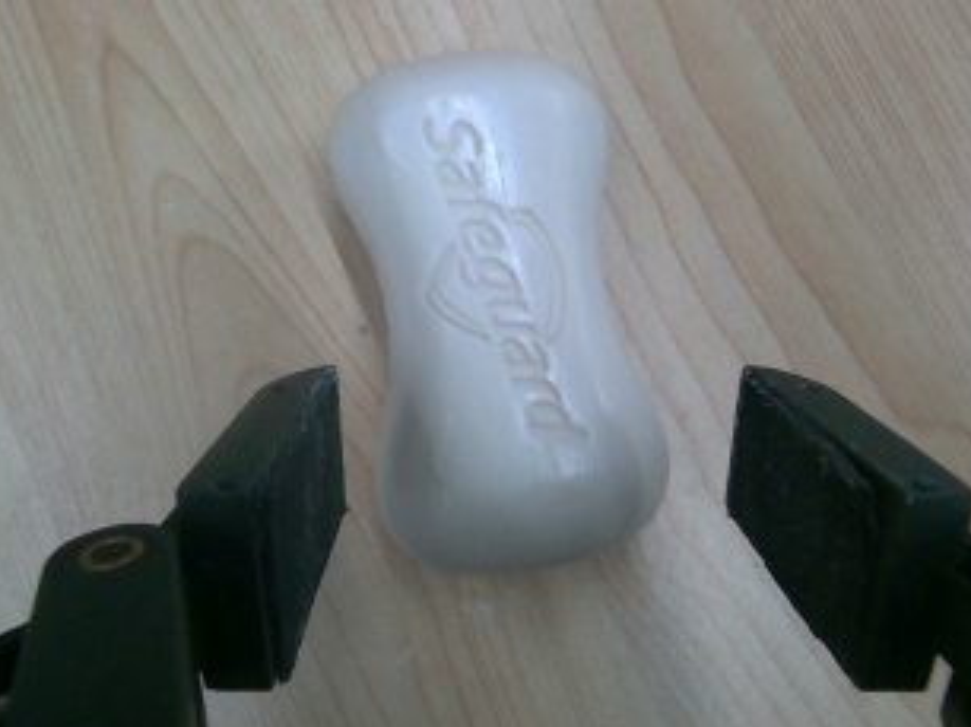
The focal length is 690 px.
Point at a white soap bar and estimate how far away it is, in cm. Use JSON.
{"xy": [525, 446], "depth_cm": 11.0}
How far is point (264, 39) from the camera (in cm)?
14.8
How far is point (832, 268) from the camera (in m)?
0.147
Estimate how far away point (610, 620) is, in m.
0.136
